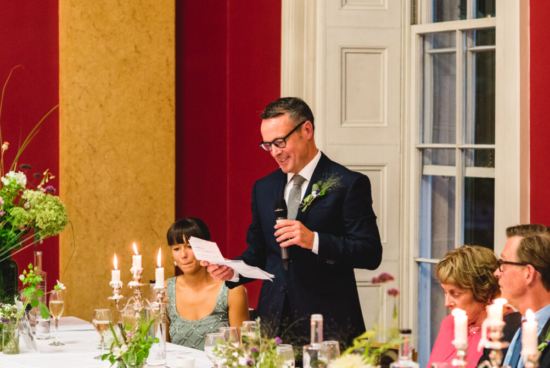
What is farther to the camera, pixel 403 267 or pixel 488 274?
pixel 403 267

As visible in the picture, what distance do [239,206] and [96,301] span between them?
127 centimetres

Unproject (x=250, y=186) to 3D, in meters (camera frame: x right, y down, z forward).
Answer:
(-0.15, 0.02, 10.75)

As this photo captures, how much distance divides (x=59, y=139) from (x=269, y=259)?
11.6 ft

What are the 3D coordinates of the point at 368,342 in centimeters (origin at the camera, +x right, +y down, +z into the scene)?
(21, 36, 387)

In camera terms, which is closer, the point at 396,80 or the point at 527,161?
the point at 527,161

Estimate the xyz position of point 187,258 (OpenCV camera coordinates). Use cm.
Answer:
(-39, 33, 758)

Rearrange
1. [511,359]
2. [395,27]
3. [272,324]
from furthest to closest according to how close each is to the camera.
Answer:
[395,27]
[272,324]
[511,359]

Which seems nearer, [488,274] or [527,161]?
[488,274]

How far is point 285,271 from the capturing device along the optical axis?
670 cm

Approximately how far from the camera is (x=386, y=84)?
31.0 ft

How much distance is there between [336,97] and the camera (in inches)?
368

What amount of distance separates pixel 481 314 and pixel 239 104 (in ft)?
17.7

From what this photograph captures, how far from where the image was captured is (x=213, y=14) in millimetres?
10968

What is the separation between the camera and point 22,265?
9.85m

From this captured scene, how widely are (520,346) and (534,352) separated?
1478mm

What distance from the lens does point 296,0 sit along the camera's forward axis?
9.97 meters

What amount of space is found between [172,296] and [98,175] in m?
2.58

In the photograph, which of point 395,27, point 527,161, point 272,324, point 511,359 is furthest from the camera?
point 395,27

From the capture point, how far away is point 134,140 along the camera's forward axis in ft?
34.0

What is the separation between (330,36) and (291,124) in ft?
9.22

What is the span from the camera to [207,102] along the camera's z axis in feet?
36.1

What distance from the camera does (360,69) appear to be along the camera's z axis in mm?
9431
